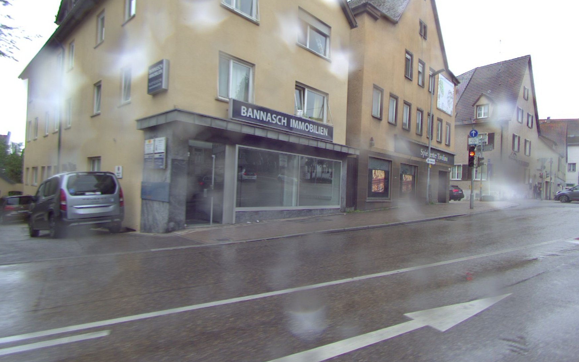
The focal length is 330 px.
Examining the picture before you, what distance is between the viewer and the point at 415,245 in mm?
7459

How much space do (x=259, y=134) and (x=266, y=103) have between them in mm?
1164

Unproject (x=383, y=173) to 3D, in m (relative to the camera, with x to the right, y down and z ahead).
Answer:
(5.24, -0.40, 18.27)

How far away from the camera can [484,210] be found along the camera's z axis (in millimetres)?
15175

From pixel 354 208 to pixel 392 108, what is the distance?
6550mm

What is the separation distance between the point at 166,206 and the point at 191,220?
1203 millimetres

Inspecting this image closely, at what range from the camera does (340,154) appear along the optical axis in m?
14.7

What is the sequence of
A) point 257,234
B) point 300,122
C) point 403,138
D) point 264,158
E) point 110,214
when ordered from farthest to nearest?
point 403,138
point 264,158
point 300,122
point 110,214
point 257,234

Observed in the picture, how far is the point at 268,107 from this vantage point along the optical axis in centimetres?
1098

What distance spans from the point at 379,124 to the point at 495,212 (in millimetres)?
6594

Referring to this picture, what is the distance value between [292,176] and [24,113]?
2359 cm

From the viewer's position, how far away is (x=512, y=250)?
7.17 meters

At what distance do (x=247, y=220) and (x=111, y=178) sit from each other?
4.25m

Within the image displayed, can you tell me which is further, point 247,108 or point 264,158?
point 264,158

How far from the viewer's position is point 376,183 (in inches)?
698

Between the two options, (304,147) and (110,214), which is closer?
(110,214)

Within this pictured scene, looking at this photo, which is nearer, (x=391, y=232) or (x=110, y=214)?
(x=391, y=232)

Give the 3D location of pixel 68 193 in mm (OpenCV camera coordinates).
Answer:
(-6069, 338, 8910)

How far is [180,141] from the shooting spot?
8.97m

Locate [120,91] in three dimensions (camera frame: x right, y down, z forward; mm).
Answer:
(-6060, -3093, 11626)

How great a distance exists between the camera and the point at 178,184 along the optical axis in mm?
9035

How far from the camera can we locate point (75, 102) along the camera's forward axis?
49.4 feet

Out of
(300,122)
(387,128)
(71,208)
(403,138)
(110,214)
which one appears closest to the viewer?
(71,208)
